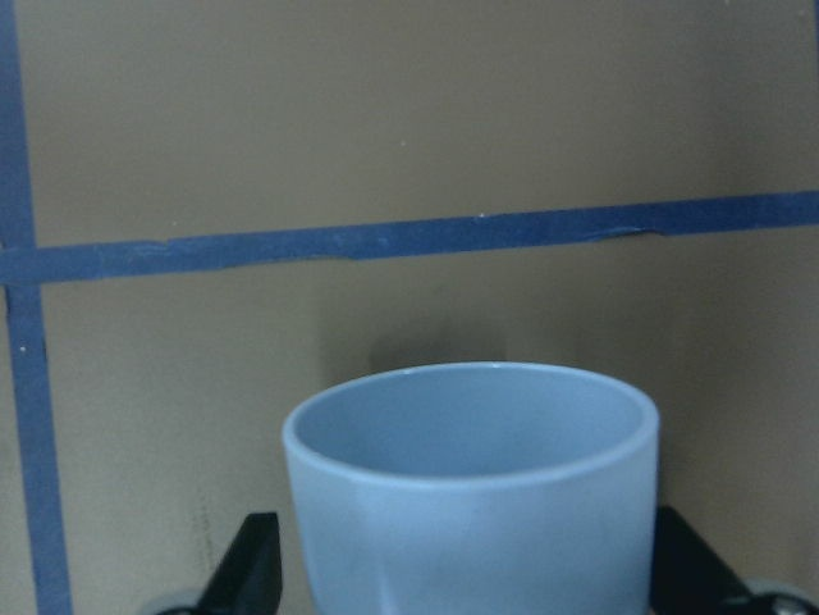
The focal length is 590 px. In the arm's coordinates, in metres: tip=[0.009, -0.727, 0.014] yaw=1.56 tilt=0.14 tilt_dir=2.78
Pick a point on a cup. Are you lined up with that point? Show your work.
Cup: at (462, 487)
Spot straight below the gripper: (456, 523)
Offset right in the picture ≈ -0.004 m
Offset up in the picture ≈ 0.024 m
Picture right, in the arm's axes = (cos(yaw), sin(yaw)) = (cos(1.56), sin(1.56)) = (0.011, 1.000)
Picture up, in the arm's axes = (-sin(yaw), cos(yaw)) = (-1.000, 0.011)
Move = offset right × picture right + offset up × picture up = -0.004 × (0.011, 1.000) + 0.024 × (-1.000, 0.011) = (-0.024, -0.004) m
New position = tip + move = (0.009, -0.727) + (-0.024, -0.004) = (-0.015, -0.731) m
Length of the move = √((-0.024)² + (-0.004)²) = 0.024 m
Lined up (within 0.02 m)? 0.024 ≥ 0.02, so no
